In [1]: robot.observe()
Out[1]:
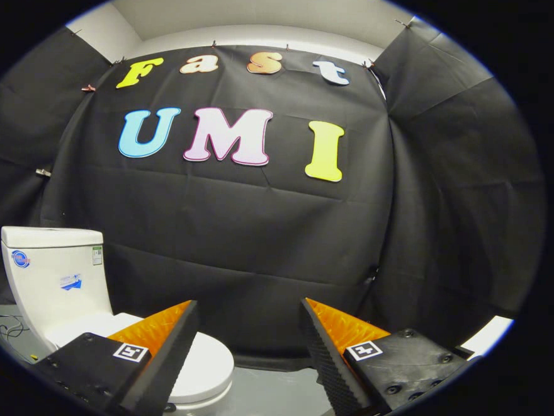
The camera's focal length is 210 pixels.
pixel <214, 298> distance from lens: 28.0 inches
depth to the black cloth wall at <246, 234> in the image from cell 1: 29.8 inches
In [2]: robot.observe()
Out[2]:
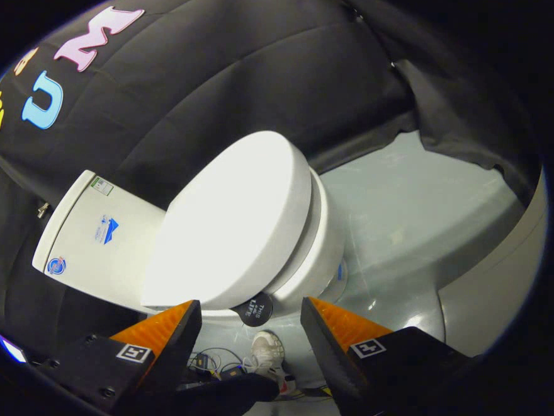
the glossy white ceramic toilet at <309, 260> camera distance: 8.6 inches
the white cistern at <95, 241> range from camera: 14.1 inches
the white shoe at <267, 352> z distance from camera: 18.3 inches
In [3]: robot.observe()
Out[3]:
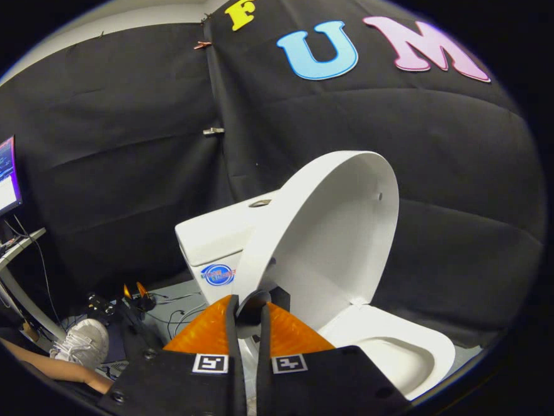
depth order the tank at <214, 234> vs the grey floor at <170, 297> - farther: The grey floor
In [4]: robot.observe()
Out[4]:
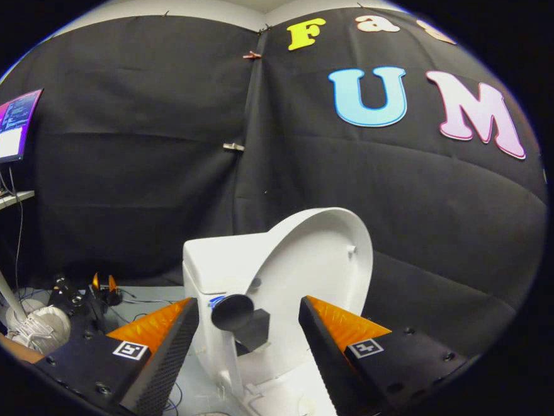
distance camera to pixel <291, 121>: 38.2 inches
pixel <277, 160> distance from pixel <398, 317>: 39.0 inches
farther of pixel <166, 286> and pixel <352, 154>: Pixel <166, 286>
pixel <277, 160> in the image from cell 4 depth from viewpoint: 42.2 inches
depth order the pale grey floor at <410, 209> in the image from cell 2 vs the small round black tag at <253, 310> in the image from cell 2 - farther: The pale grey floor
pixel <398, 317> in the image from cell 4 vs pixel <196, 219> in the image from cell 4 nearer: Pixel <398, 317> in the image from cell 4
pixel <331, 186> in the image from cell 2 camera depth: 27.7 inches
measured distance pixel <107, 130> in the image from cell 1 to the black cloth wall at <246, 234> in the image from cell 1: 40.9 inches
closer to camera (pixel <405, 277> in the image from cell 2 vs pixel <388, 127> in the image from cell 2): Pixel <405, 277> in the image from cell 2
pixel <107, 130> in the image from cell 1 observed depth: 31.3 inches
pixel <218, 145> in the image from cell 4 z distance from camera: 40.6 inches
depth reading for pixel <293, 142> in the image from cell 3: 33.8 inches
